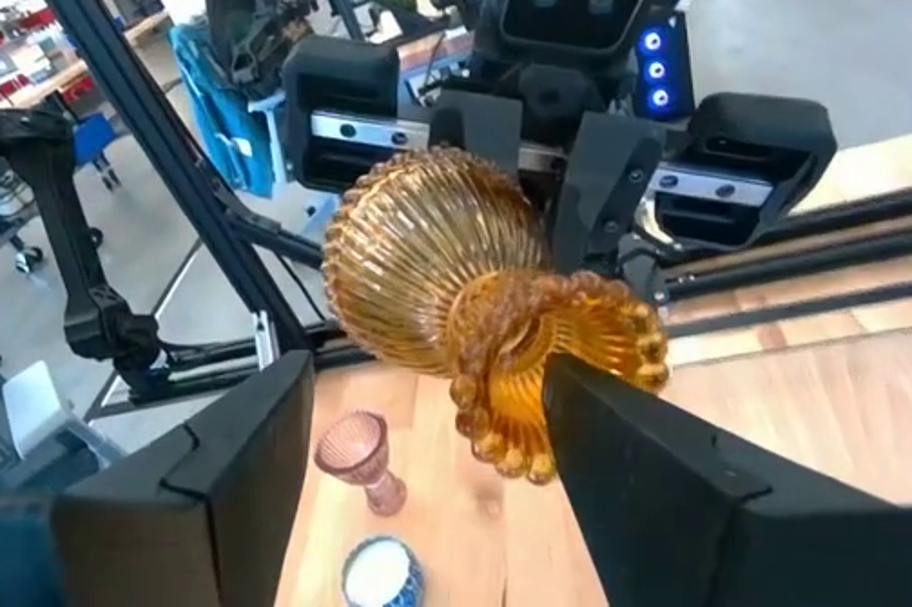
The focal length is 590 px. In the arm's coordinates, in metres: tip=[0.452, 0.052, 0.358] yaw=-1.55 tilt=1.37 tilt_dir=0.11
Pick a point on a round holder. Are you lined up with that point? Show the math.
Round holder: at (379, 569)
Going straight down, the gripper lands at: (448, 401)
Error right in the picture ≈ -0.154 m
Error up in the picture ≈ 0.177 m (measured in the arm's xy plane; from this camera angle, the point appears below the landing spot)
Picture right, in the arm's axes = (cos(yaw), sin(yaw)) = (cos(-1.55), sin(-1.55)) = (0.021, -1.000)
Picture up, in the arm's axes = (-sin(yaw), cos(yaw)) = (1.000, 0.021)
Move = error right × picture right + error up × picture up = -0.154 × (0.021, -1.000) + 0.177 × (1.000, 0.021) = (0.174, 0.158) m
Goal = tip + move = (0.452, 0.052) + (0.174, 0.158) = (0.626, 0.210) m
Distance to move = √(0.174² + 0.158²) = 0.235 m
Lined up (within 0.02 m)? 0.235 ≥ 0.02, so no
